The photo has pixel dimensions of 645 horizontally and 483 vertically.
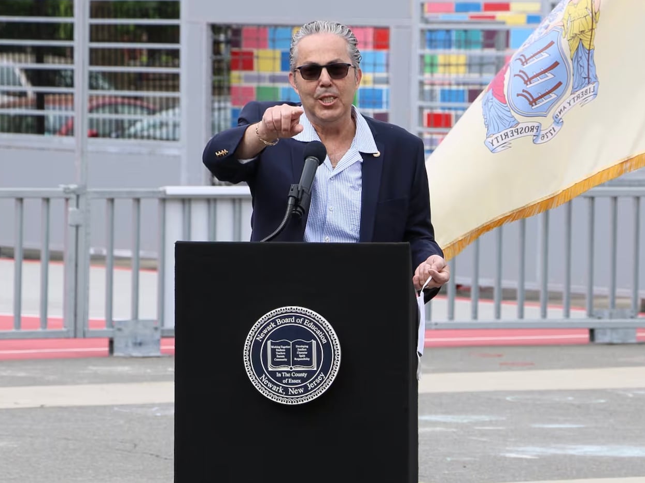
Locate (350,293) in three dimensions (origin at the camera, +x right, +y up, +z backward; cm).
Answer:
(7, -13, -628)

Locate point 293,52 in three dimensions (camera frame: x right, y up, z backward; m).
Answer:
(-0.08, 0.55, -7.23)

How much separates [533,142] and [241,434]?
4.10 meters

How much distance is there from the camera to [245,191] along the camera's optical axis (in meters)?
17.9

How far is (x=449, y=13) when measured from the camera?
26.0 m

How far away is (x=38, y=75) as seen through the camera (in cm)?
3128

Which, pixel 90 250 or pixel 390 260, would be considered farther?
pixel 90 250

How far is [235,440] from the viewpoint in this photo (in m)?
6.42

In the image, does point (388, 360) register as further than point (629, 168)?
No

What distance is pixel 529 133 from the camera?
402 inches

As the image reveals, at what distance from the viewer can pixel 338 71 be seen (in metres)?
7.09

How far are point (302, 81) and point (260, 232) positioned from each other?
1.54 feet

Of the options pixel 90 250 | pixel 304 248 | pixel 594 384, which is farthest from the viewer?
pixel 90 250

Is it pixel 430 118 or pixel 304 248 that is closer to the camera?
pixel 304 248

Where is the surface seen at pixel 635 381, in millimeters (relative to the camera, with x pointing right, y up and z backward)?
(1934, -865, -15517)

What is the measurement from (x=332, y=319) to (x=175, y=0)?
915 inches

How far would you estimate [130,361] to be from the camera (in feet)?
56.2

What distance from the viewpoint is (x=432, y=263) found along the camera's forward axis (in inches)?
277

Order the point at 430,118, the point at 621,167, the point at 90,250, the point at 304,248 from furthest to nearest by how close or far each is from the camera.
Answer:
the point at 430,118 → the point at 90,250 → the point at 621,167 → the point at 304,248

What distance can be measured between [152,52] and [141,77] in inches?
12.9

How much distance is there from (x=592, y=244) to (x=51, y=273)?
9869mm

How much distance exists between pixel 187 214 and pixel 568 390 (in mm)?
4030

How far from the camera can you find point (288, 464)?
642 cm
